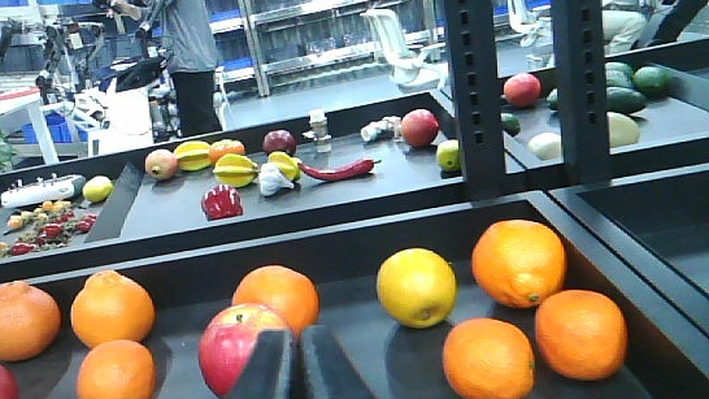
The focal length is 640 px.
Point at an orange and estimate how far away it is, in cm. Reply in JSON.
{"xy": [581, 325], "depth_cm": 53.5}
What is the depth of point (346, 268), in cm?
84.2
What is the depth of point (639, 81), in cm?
135.2
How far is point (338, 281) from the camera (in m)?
0.85
